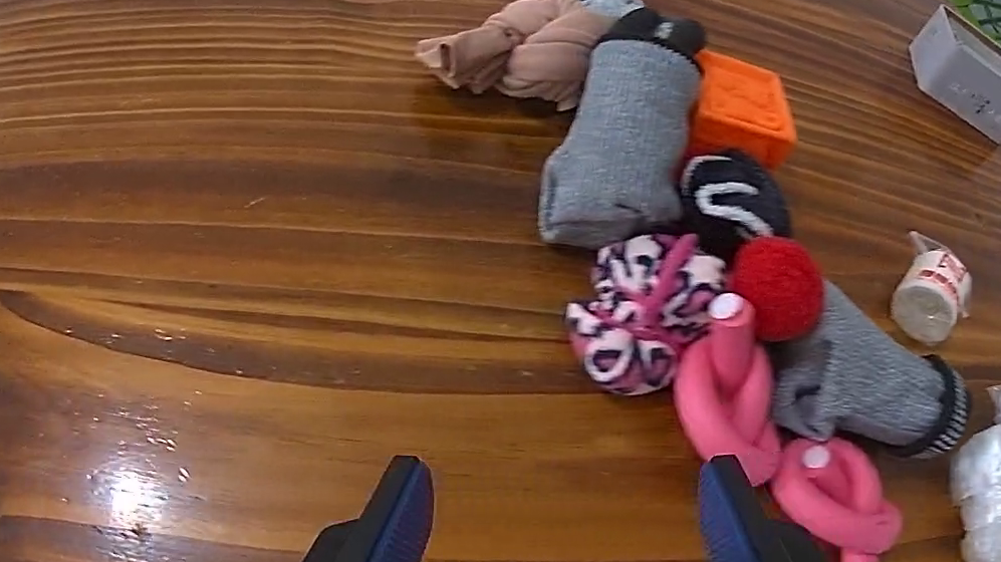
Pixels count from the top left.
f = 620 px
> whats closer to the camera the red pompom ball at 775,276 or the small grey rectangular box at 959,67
red pompom ball
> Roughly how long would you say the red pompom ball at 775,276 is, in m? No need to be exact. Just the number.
0.04
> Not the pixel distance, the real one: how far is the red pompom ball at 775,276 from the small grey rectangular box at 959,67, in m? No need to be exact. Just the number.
0.37
